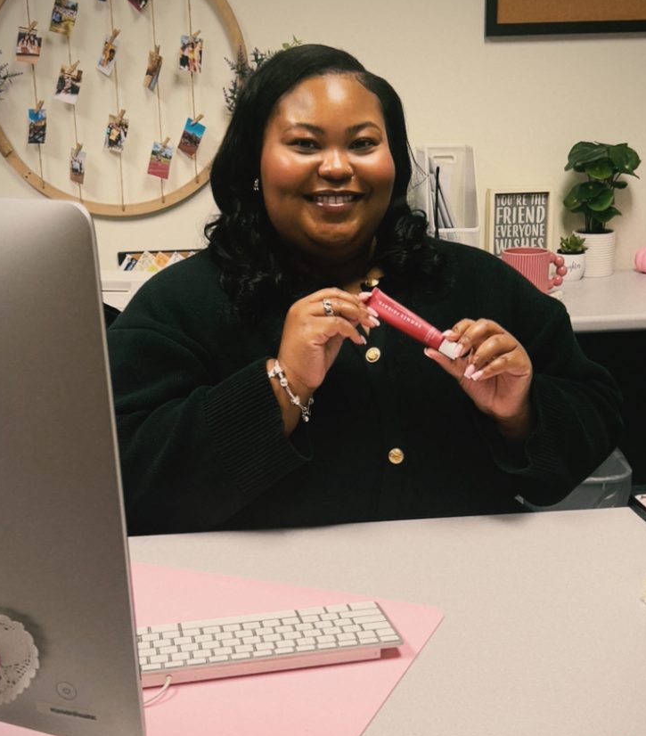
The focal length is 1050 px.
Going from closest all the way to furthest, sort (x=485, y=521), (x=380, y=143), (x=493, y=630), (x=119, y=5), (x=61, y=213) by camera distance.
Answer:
(x=61, y=213) < (x=493, y=630) < (x=485, y=521) < (x=380, y=143) < (x=119, y=5)

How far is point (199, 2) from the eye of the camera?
2.67m

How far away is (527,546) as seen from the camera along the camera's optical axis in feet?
4.13

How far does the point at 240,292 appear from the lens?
1.56 meters

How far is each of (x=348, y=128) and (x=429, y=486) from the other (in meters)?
0.54

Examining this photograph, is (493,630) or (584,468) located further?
(584,468)

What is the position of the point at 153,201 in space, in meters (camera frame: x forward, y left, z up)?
(2.80, 0.44, 0.44)

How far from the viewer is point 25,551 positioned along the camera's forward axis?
0.75 meters

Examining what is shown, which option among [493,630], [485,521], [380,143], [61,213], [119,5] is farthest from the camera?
[119,5]

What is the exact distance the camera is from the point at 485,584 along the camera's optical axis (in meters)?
1.17

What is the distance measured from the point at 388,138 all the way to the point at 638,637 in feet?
2.92

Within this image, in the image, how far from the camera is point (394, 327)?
58.1 inches

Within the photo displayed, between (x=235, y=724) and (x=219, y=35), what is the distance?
2114mm

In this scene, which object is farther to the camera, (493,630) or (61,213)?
(493,630)

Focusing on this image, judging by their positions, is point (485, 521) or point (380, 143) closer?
point (485, 521)

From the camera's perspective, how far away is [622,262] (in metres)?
2.91

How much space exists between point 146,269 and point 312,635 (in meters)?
1.85

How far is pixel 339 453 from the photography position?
59.7 inches

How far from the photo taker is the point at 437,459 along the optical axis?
1564 mm

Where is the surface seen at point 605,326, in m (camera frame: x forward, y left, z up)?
(2.34, -0.63, 0.09)

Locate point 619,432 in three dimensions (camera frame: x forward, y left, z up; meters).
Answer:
(1.57, -0.45, -0.10)

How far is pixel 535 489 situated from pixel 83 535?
89 cm

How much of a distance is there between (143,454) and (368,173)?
0.52m
